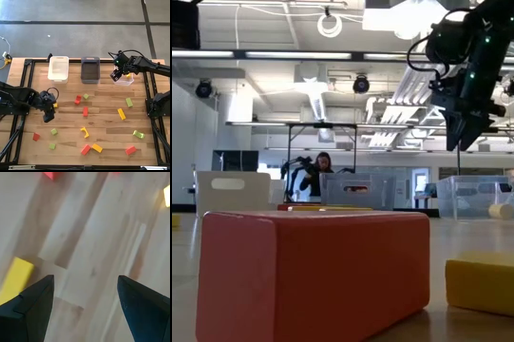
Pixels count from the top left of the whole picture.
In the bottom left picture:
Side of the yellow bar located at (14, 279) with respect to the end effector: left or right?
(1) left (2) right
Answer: (1) left
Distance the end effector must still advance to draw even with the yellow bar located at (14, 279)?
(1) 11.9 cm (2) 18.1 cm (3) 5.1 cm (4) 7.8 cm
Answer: (4) 7.8 cm
